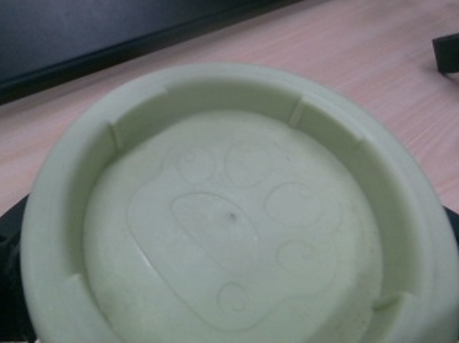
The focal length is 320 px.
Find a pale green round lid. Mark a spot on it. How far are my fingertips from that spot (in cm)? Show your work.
Where the fingertips would meet: at (212, 189), depth ≈ 11.4 cm
Pale green round lid: at (236, 222), depth ≈ 7.4 cm
Ahead = object depth - fingertip depth = 7.4 - 11.4 = -4.0 cm
Right of the fingertips ≈ 0.2 cm
Down from the fingertips ≈ 0.5 cm
Total distance = sqrt(ahead^2 + right^2 + down^2) = sqrt((-4.0)^2 + 0.2^2 + 0.5^2) = 4.0 cm
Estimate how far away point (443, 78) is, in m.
0.212
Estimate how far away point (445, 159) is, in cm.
17.4
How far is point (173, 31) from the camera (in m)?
0.207
